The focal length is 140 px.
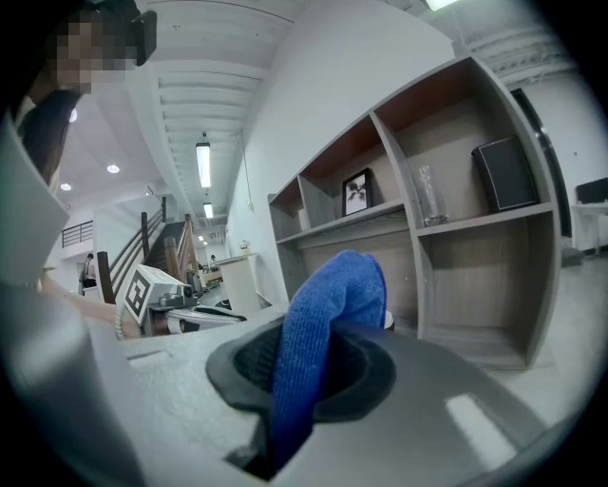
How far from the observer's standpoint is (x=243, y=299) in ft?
4.140

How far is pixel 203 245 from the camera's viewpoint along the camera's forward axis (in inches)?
146.40

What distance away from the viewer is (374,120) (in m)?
0.236

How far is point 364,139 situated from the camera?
334 mm

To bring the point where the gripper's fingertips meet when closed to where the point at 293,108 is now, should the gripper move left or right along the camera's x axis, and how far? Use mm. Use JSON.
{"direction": "left", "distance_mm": 72}

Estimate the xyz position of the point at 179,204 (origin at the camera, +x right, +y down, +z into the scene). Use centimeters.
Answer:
(-318.9, -93.8, 284.6)

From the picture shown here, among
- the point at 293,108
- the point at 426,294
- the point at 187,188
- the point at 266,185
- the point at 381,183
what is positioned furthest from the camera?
the point at 187,188

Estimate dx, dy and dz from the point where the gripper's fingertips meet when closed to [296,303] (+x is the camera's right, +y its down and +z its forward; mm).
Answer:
(2, -17, -26)

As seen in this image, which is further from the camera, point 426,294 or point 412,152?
point 412,152

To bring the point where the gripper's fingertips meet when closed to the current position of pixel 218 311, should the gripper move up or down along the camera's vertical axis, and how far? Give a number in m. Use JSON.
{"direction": "down", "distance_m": 0.054}

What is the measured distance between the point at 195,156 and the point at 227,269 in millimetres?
2193

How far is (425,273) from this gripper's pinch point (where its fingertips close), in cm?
27.7

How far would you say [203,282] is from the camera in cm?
158.9

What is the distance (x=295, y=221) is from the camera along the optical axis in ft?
2.633

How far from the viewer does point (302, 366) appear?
6.4 cm

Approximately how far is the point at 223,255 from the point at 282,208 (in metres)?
3.866

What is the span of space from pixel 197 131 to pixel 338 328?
8.700 feet

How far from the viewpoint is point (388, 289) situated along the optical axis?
0.422 m

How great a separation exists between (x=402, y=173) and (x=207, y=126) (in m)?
2.472

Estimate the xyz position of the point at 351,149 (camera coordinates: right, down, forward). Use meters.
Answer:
(0.141, -0.283, 0.382)

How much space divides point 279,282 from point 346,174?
111.7cm

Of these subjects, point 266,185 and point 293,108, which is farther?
point 266,185

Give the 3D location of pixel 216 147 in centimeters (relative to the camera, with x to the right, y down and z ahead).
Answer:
(-149.2, -157.0, 189.7)

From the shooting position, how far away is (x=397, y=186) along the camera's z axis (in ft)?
1.150

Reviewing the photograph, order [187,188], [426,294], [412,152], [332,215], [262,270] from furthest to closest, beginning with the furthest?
[187,188] → [262,270] → [332,215] → [412,152] → [426,294]

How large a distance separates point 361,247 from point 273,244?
0.953 m

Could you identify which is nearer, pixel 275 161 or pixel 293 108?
pixel 293 108
